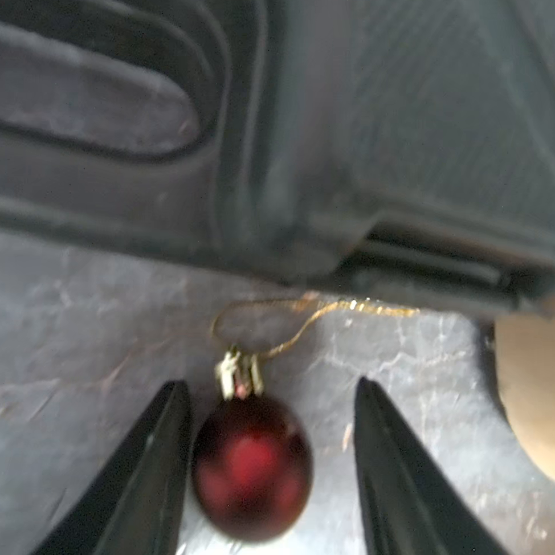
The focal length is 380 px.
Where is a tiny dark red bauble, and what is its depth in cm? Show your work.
Position in the image: (251, 453)
Edge pixels: (191, 468), (312, 468)
Apparent size = 312 − 191 = 121 px
Physical size ≈ 2.7 cm
Depth = focal length × physical size / apparent size = 380 × 2.7 / 121 = 8.5 cm
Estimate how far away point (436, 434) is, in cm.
11.6
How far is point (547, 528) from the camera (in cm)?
12.6
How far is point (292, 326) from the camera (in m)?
0.104
